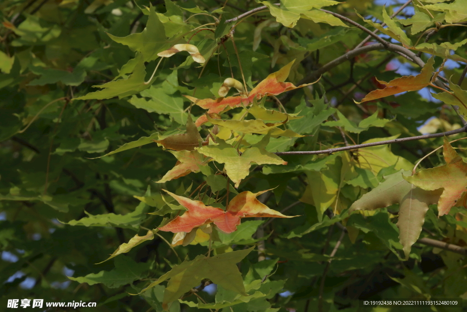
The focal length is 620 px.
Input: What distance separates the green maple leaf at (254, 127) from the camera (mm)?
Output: 384 millimeters
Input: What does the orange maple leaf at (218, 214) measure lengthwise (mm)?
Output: 84 millimeters
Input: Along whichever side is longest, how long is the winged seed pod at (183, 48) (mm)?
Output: 32 millimeters
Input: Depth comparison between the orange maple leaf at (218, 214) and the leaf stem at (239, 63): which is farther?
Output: the leaf stem
